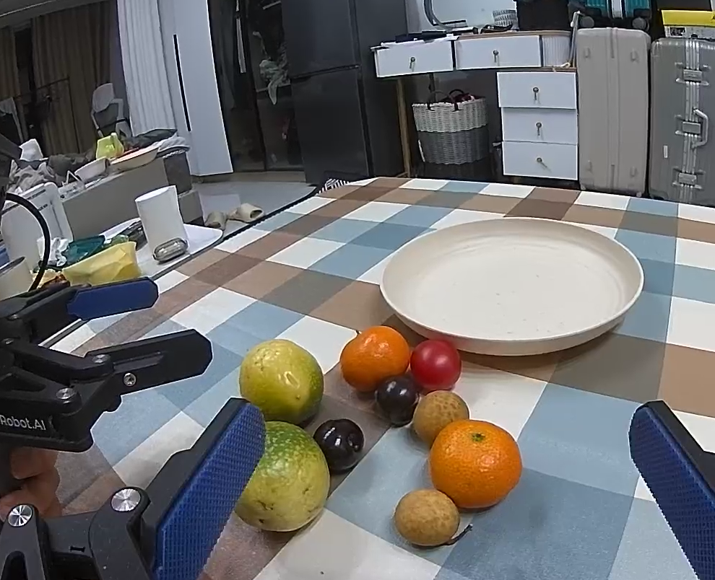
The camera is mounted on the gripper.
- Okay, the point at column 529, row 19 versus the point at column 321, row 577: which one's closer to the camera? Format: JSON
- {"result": "point at column 321, row 577"}
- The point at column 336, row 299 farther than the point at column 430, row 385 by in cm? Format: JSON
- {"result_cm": 13.7}
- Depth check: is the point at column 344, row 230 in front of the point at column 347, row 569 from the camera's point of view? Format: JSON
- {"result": false}
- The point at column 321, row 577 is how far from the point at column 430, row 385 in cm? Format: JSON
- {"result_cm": 12.1}
